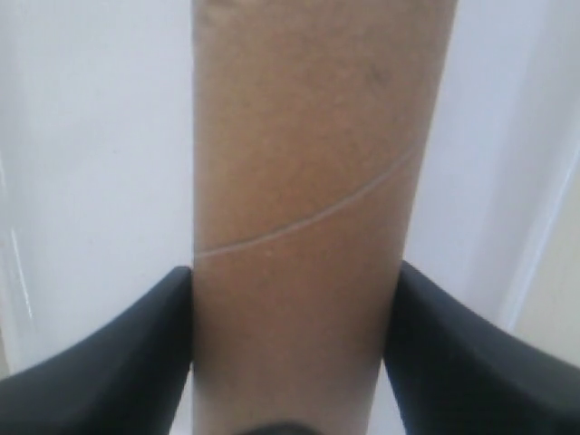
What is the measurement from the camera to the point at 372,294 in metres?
0.100

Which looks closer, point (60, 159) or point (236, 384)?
point (236, 384)

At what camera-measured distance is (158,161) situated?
0.158 meters

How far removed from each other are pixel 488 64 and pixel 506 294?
0.273 feet

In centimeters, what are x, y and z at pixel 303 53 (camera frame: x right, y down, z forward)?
(0.3, -2.4, 7.6)

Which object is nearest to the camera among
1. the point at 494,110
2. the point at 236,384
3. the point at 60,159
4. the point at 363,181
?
the point at 236,384

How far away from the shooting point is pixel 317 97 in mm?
78

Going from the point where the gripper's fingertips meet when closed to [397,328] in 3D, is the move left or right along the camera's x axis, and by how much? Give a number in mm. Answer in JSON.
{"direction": "right", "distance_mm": 25}

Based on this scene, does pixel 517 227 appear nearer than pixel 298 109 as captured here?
No

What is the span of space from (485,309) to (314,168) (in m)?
0.118

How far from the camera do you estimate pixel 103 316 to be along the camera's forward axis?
0.187 meters

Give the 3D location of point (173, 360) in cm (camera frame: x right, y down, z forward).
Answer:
(-2.6, 3.6, 10.0)

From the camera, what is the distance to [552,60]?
0.129m

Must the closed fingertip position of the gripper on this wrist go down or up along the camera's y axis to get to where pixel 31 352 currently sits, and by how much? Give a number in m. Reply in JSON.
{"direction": "down", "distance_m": 0.035}

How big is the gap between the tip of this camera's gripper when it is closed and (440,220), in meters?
0.066

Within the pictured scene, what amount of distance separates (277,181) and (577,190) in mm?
112

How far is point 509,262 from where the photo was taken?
0.157 meters

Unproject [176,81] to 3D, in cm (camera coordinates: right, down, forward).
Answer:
(-3.6, -3.8, 14.5)

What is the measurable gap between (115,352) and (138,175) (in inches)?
3.62

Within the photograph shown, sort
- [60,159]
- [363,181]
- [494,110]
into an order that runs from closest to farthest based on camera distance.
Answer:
1. [363,181]
2. [494,110]
3. [60,159]

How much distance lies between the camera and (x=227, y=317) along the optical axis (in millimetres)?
98

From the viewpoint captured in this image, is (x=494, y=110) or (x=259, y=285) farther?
(x=494, y=110)

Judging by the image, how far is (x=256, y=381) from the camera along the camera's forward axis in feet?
0.205

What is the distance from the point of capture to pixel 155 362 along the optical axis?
0.291ft

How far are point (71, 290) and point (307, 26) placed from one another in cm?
15.7

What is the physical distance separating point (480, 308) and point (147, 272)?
0.424 ft

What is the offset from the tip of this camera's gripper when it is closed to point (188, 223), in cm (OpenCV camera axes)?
(-3.9, -2.2, 4.8)
